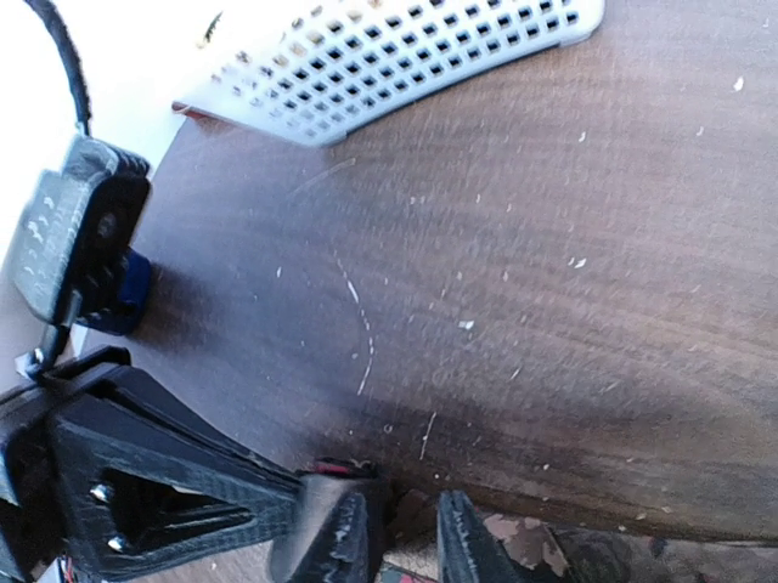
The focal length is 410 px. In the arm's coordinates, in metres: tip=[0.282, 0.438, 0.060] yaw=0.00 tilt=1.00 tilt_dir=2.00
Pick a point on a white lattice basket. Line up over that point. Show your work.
White lattice basket: pixel (349, 61)
Going straight down, the gripper lands at: (475, 499)
Gap right in the picture ≈ -0.016 m
Gap up in the picture ≈ 0.180 m
Picture right, in the arm's axes = (cos(yaw), sin(yaw)) = (cos(0.00), sin(0.00)) = (1.000, 0.000)
Picture up, in the arm's axes = (-sin(yaw), cos(yaw)) = (0.000, 1.000)
Move = gap right × picture right + gap up × picture up = -0.016 × (1.000, 0.000) + 0.180 × (0.000, 1.000) = (-0.016, 0.180) m
Target = tip + move = (0.282, 0.438) + (-0.016, 0.180) = (0.266, 0.618) m
Distance to move = √((-0.016)² + 0.180²) = 0.181 m
Lined up before the move (within 0.02 m)? 0.181 ≥ 0.02, so no
